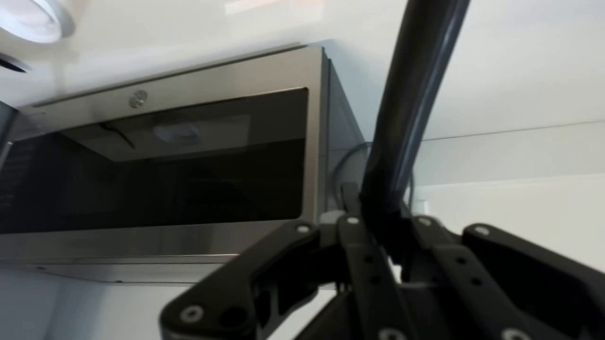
Q1. Which is at a greater distance from the camera, the dark spoon handle at [416, 104] or pixel [121, 231]?
A1. pixel [121, 231]

Q2. Need depth of pixel [21, 79] from the camera.
A2. 0.59 m

Q3. depth from camera for pixel [430, 257]
A3. 0.10 m

Q4. ok so pixel [242, 191] and pixel [29, 259], which one is further away from the camera in this shot
A4. pixel [29, 259]

